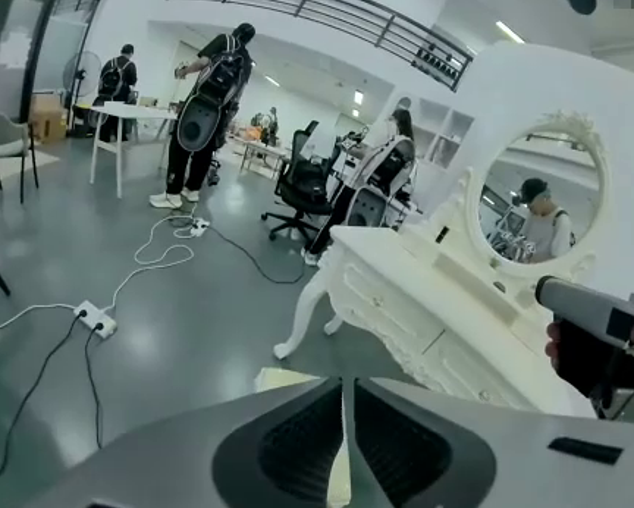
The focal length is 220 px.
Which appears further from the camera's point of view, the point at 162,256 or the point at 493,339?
the point at 162,256

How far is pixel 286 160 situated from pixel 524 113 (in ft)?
6.950

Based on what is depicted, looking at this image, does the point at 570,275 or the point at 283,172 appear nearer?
the point at 570,275

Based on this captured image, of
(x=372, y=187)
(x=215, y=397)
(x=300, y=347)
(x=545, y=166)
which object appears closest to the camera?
(x=545, y=166)

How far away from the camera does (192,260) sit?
144.4 centimetres

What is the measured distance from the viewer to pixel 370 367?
1158mm

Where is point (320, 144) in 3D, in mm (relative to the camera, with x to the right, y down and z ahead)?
(9, -1063, 2072)

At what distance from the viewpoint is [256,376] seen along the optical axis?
93.3 centimetres

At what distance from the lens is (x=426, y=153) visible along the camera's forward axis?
6.509 feet

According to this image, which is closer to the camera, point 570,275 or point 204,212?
point 570,275

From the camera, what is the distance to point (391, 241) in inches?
33.79

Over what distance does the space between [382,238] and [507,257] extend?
1.597 feet

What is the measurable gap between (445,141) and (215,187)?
2.615 meters

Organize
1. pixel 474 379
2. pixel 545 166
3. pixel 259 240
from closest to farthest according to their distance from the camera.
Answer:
pixel 474 379 → pixel 545 166 → pixel 259 240

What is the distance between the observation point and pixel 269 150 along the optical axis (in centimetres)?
398.1

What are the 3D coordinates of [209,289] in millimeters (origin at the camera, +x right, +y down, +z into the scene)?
(-645, 204, 1289)

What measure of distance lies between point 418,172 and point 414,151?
0.720m

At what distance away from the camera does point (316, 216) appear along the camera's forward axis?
101.58 inches

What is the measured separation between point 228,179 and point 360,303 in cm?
300.8

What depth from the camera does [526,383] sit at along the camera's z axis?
34.2 centimetres

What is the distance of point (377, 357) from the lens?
1.243 m

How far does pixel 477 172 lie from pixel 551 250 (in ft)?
1.329

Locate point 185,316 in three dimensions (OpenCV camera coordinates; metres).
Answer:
(-0.685, 0.307, 1.076)
